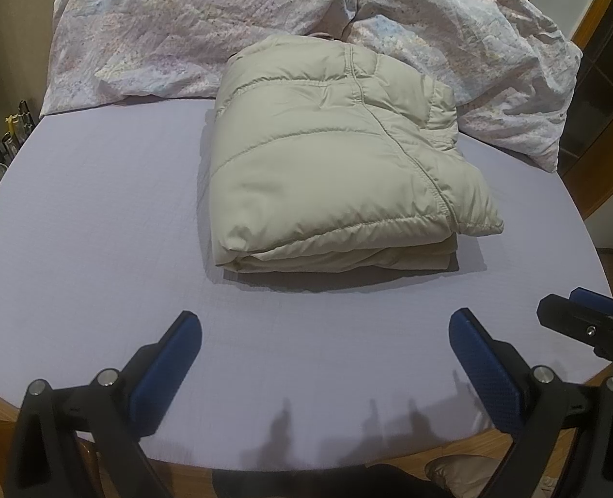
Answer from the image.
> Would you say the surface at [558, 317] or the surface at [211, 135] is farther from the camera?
the surface at [211, 135]
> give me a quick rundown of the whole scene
A folded cream padded garment sits on a pale lilac surface, with a crumpled, pale patterned fabric behind it. Dark gripper fingers with blue pads come in from both sides at the bottom. There's wooden flooring below the near edge and some pen-like items at the far left.
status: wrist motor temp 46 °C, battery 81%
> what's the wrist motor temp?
46 °C
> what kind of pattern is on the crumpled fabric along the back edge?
It has a faint, mottled floral-looking print in pale colours.
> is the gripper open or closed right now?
It's open, with a wide gap between the blue-padded fingers.
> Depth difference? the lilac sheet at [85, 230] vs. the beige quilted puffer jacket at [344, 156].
42 mm
